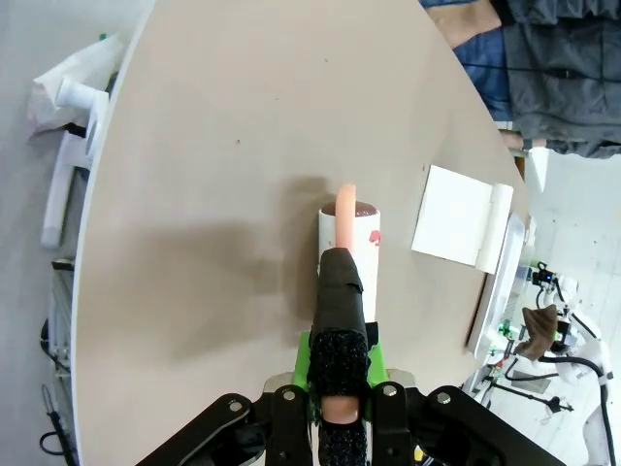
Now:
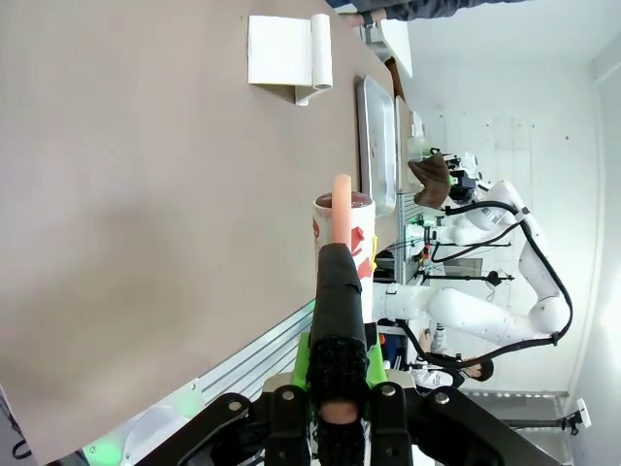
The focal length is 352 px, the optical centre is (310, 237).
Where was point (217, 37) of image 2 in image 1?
[396, 198]
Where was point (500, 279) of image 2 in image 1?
[560, 407]
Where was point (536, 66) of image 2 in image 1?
out of view
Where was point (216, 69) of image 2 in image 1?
[386, 239]
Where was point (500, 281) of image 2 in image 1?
[559, 409]
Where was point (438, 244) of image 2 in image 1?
[516, 360]
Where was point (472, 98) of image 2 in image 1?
[587, 211]
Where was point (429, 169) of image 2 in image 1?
[540, 320]
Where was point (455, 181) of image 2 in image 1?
[559, 337]
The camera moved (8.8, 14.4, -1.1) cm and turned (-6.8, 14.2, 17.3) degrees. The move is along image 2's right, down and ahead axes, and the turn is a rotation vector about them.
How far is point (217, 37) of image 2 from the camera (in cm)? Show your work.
Same point in image 1: (396, 198)
Lens distortion: too large to triangulate
Depth by eye ≈ 35.9 cm
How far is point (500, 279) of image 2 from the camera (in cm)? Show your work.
Same point in image 1: (560, 407)
Lens distortion: too large to triangulate
Depth by eye ≈ 243.2 cm
